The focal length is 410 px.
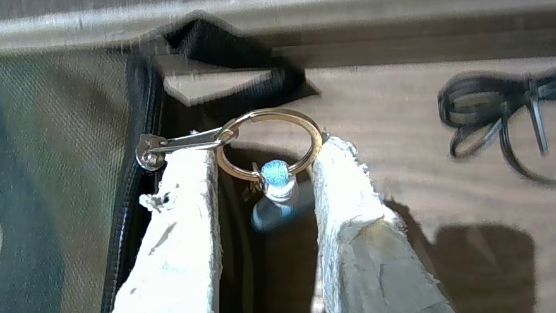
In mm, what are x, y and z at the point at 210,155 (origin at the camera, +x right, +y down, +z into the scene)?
(-19, 0, 114)

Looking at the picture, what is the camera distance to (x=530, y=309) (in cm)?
25.3

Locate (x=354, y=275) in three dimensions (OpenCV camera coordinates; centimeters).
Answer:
(1.5, 2.4, 8.3)

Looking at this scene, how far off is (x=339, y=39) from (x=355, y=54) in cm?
2.1

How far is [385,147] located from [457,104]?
0.172 feet

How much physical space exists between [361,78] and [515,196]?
0.12 meters

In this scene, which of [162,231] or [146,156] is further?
[146,156]

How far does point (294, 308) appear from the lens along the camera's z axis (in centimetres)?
27.8

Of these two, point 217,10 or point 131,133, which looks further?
point 217,10

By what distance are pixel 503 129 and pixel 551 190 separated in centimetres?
4.6

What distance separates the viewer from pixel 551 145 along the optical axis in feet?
0.89

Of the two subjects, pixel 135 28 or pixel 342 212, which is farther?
pixel 135 28

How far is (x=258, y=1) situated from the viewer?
0.25 m

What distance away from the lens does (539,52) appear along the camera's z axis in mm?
270

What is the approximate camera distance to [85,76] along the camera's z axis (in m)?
0.15

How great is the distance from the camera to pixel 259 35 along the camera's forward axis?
0.883 feet

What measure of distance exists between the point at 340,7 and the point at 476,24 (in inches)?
3.05

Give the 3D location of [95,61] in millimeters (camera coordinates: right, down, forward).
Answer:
(-70, -37, 150)

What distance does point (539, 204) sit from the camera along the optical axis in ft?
0.87

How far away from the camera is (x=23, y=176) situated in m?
0.15

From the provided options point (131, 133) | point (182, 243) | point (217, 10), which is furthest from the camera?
point (217, 10)

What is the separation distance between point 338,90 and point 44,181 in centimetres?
21.6

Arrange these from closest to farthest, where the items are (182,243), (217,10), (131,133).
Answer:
(182,243) → (131,133) → (217,10)
